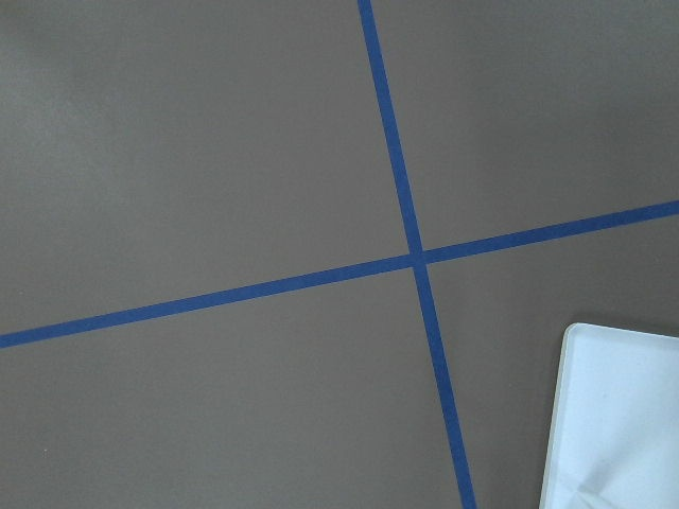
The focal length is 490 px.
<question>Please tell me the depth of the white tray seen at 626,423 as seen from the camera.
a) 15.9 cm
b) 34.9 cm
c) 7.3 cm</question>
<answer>b)</answer>
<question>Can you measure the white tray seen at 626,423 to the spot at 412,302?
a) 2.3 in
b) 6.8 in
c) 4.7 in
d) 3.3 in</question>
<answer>b)</answer>
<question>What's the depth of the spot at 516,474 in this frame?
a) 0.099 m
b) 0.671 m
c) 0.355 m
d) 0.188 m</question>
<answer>c)</answer>
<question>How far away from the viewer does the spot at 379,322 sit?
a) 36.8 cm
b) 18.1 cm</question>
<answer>a)</answer>
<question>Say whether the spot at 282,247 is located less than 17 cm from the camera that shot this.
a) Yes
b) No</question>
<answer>b)</answer>
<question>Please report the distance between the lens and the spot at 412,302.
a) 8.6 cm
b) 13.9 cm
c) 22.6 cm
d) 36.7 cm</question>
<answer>d)</answer>
